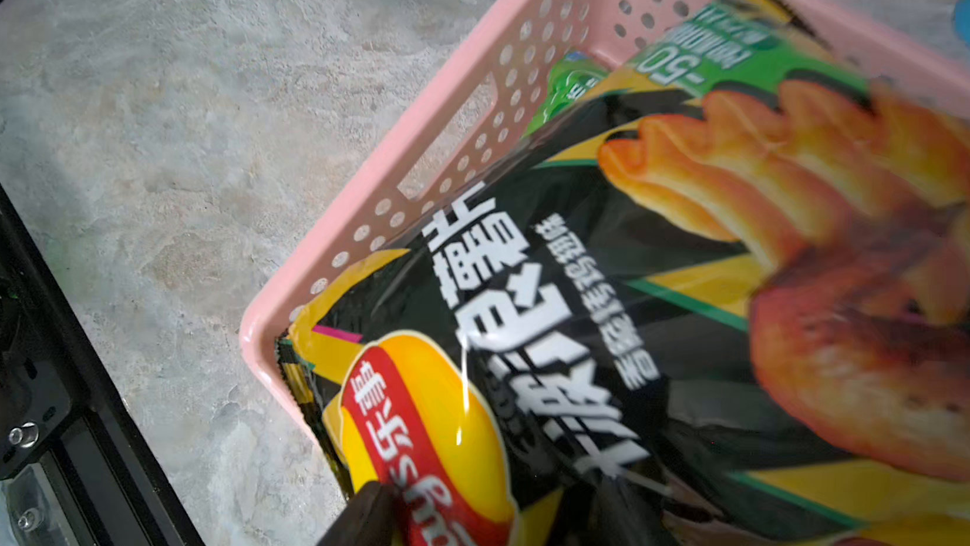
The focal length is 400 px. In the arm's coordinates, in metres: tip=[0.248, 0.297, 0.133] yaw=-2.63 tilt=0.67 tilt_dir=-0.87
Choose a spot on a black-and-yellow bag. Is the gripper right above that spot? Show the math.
Black-and-yellow bag: at (583, 325)
Going straight down, the gripper lands at: (489, 501)
Offset right in the image ≈ 0.022 m
Offset up in the image ≈ 0.038 m
Image right, in the arm's axes = (cos(yaw), sin(yaw)) = (cos(-2.63), sin(-2.63)) = (-0.872, -0.490)
Image up, in the arm's axes = (-sin(yaw), cos(yaw)) = (0.490, -0.872)
Move = offset right × image right + offset up × image up = 0.022 × (-0.872, -0.490) + 0.038 × (0.490, -0.872) = (-0.001, -0.044) m
Goal = tip + move = (0.248, 0.297) + (-0.001, -0.044) = (0.247, 0.253) m
Length of the move = √((-0.001)² + (-0.044)²) = 0.044 m
Lined up (within 0.02 m)? 0.044 ≥ 0.02, so no
